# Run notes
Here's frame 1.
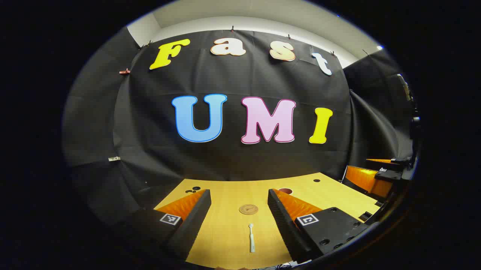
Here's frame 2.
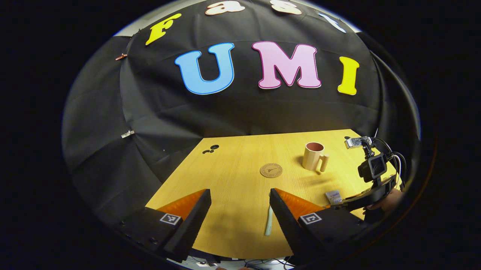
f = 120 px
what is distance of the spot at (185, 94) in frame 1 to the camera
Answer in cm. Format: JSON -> {"answer_cm": 63.1}
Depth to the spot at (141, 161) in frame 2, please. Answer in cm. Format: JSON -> {"answer_cm": 54.4}
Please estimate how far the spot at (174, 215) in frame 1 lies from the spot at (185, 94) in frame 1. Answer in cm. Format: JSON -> {"answer_cm": 72.3}
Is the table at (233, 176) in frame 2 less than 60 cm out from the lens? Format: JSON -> {"answer": true}
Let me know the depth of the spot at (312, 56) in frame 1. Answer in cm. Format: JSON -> {"answer_cm": 64.6}
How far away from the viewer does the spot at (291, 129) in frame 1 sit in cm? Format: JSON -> {"answer_cm": 73.0}
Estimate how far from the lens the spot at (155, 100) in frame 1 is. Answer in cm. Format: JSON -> {"answer_cm": 60.4}
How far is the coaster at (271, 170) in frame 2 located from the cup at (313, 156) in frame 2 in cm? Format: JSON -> {"answer_cm": 17.4}
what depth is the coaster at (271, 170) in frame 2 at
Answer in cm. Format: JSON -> {"answer_cm": 44.4}
